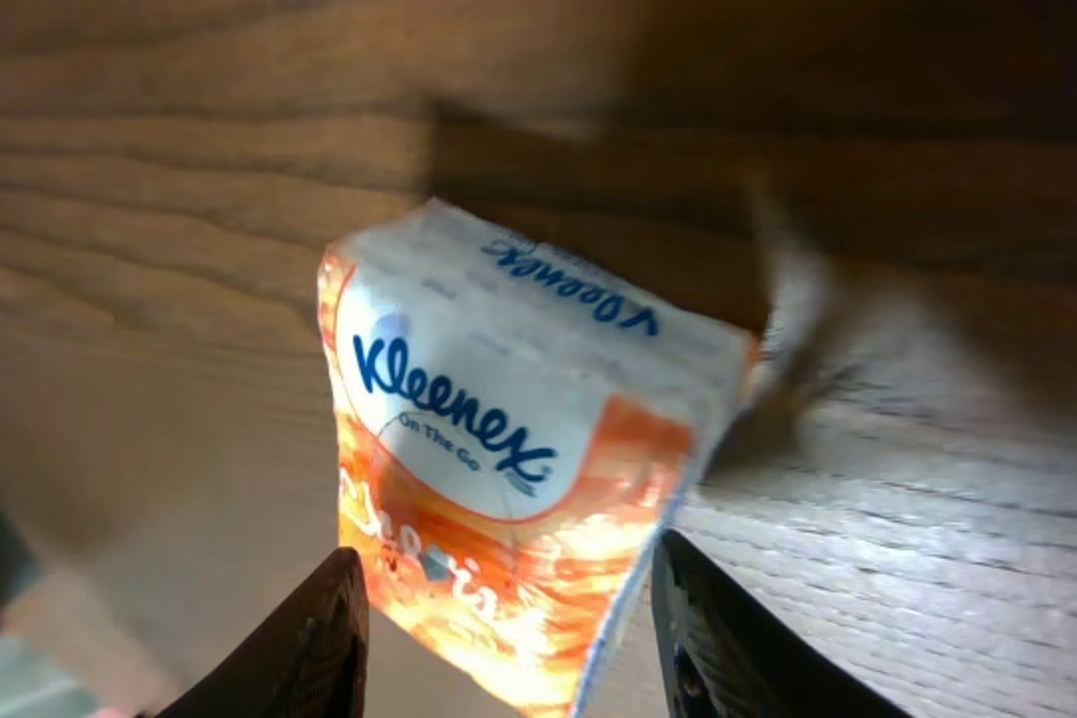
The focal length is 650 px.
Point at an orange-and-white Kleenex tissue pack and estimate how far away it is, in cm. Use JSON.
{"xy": [539, 389], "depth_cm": 7.3}
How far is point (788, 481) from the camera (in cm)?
9.3
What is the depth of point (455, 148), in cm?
9.4
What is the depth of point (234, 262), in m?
0.137
